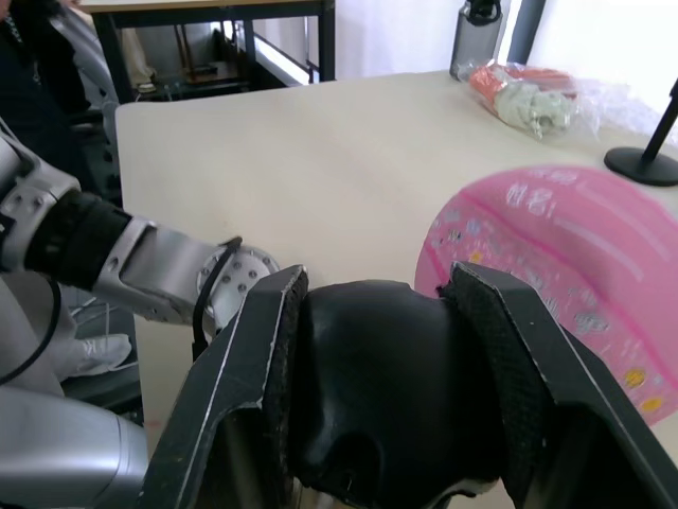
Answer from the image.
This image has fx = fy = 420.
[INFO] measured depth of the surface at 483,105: 789 millimeters.
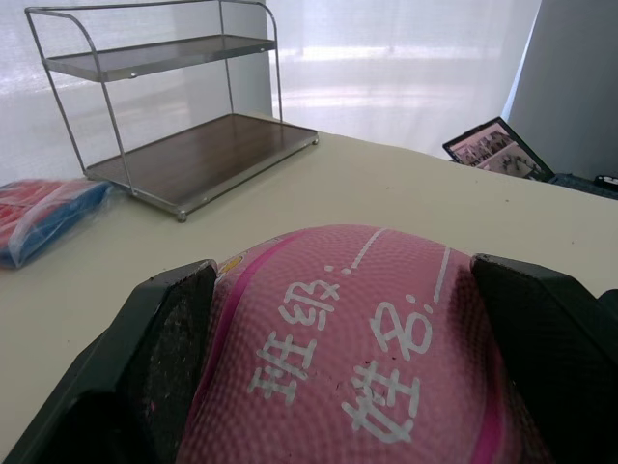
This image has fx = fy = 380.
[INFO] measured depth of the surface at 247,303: 91 millimeters.
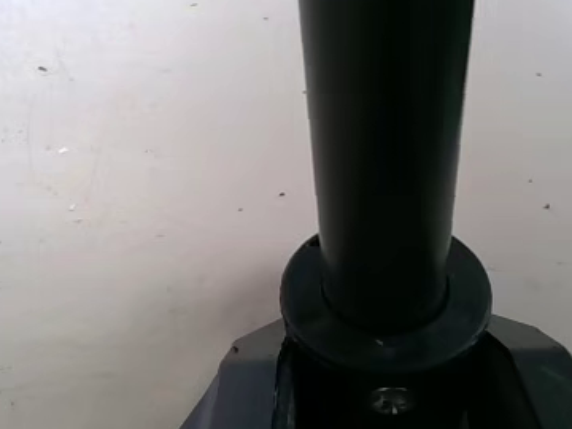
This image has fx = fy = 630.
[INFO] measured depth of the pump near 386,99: 60 millimeters.
